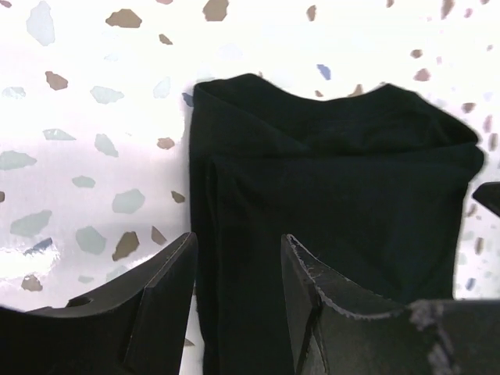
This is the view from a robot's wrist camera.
| the black cloth at [365, 175] L/R | Right. |
| the black cloth at [365, 175] depth estimate | 246 millimetres. |
